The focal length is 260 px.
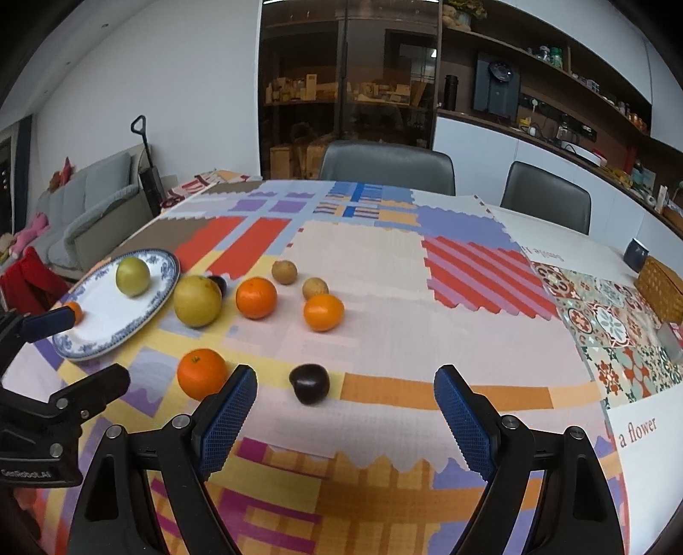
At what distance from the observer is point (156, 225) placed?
42.2 cm

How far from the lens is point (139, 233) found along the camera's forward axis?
39.6cm

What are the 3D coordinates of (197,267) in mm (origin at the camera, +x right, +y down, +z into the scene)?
(-196, -36, 306)

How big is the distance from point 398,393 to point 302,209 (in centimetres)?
37.9

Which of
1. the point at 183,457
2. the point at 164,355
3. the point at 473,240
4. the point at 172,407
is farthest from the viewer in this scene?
the point at 473,240

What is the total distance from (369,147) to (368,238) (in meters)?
0.401

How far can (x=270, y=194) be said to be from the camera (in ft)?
1.766

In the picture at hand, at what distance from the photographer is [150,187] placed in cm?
138.2

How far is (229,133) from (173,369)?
5.538ft

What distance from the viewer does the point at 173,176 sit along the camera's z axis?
1.533 metres

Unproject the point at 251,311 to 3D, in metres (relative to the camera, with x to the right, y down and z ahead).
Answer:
(-0.084, 0.015, 0.225)

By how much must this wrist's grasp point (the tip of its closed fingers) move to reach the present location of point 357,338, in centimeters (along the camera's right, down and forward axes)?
(0.9, 0.2, 10.0)

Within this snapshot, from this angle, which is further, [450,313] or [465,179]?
[465,179]

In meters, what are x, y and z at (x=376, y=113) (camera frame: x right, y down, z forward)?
(0.150, -0.876, 1.054)

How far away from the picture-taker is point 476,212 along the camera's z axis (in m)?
0.520

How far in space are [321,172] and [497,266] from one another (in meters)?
0.512

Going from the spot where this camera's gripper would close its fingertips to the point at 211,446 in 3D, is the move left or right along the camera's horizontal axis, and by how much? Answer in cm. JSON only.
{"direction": "left", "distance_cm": 4.3}

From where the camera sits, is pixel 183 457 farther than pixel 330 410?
No

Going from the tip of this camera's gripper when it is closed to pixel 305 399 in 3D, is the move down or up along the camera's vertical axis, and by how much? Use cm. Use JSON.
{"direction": "down", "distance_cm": 3.4}

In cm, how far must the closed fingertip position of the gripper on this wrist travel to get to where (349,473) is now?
7.6

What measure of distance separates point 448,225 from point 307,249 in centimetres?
26.5

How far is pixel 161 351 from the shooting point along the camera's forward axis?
0.199 m

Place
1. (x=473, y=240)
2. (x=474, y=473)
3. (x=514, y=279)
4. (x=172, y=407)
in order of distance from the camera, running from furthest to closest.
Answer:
(x=473, y=240), (x=514, y=279), (x=172, y=407), (x=474, y=473)

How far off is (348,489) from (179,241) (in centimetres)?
41.3

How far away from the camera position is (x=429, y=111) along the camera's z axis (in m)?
0.923

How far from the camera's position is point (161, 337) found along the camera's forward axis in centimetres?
21.1

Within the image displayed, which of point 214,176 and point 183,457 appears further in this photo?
point 214,176
